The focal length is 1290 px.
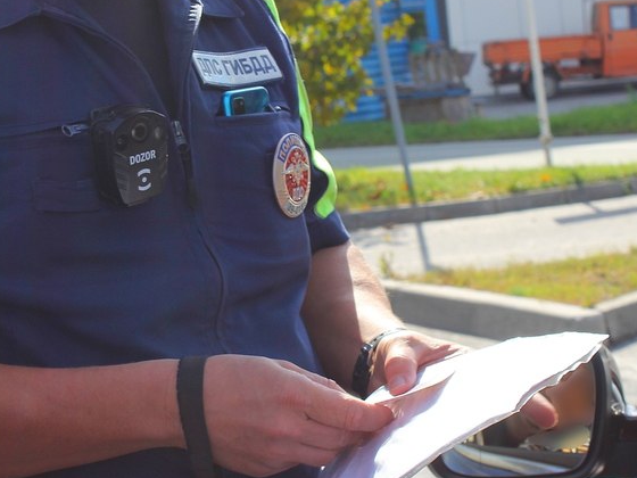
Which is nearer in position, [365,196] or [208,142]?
[208,142]

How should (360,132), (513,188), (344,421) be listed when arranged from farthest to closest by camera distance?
(360,132) → (513,188) → (344,421)

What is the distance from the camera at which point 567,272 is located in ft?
24.4

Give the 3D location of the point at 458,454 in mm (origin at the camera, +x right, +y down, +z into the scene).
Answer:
(221, 342, 2117)

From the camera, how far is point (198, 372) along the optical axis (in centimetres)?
174

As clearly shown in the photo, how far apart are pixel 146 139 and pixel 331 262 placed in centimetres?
58

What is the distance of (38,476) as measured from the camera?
188 centimetres

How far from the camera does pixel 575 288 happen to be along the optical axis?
271 inches

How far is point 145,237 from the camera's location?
1865 millimetres

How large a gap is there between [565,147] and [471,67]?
9.93 m

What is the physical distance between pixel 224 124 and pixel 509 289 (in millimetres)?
5173

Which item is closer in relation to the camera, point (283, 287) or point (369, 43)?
point (283, 287)

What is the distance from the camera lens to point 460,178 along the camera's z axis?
1249 centimetres

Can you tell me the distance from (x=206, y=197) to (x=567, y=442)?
0.69 metres

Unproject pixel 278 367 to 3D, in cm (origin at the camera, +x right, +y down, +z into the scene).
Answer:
(-5, 17, 172)

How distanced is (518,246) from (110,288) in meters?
7.64

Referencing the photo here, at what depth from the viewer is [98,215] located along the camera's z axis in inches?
72.1

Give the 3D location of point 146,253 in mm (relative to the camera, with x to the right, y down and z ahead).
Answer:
(-249, 21, 1860)

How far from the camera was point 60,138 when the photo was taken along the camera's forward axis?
1824 mm

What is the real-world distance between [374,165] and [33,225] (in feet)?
48.0

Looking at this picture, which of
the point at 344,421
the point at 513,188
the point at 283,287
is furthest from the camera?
the point at 513,188

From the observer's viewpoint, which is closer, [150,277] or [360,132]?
[150,277]

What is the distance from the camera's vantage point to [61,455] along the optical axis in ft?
5.93
